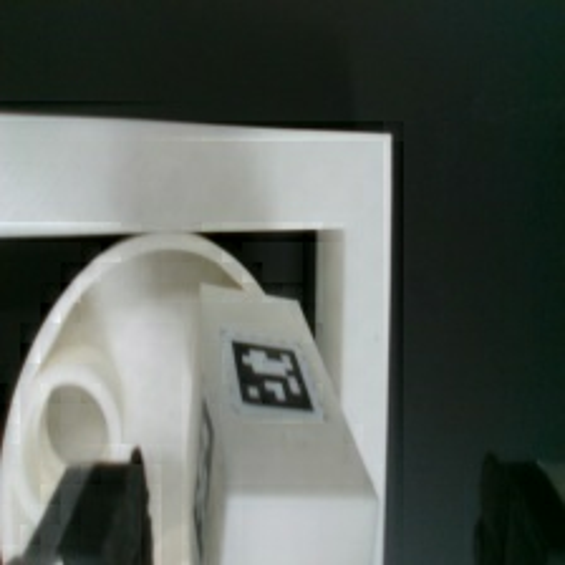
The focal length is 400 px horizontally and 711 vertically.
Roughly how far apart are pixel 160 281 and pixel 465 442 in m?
0.164

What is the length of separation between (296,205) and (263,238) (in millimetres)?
30

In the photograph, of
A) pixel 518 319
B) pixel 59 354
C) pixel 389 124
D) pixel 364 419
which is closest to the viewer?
pixel 59 354

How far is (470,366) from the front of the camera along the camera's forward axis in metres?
0.211

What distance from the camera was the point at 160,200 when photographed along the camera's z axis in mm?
129

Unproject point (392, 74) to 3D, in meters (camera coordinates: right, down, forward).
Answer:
(0.049, -0.053, 0.184)

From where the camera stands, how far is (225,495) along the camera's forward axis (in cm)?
8.0

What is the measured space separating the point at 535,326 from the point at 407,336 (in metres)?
0.083

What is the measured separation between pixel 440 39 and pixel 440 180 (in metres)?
0.038

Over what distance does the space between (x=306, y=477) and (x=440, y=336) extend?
0.452ft

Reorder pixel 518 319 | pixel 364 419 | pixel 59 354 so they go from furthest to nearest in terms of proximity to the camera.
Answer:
pixel 518 319 → pixel 364 419 → pixel 59 354

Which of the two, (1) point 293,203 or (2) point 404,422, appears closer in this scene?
(1) point 293,203

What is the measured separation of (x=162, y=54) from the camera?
0.154 meters

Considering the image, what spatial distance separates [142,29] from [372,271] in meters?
0.102

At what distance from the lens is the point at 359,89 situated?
18.0 cm

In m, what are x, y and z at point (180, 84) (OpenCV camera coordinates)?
(-0.042, -0.043, 0.156)

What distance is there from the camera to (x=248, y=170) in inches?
5.40

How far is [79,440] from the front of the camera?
150mm

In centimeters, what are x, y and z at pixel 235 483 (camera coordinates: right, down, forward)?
(-1.0, 2.4, 8.2)

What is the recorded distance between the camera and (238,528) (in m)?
0.080

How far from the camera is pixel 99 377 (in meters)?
0.138

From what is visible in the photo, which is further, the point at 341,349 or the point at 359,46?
the point at 359,46

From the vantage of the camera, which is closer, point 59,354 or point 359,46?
point 59,354
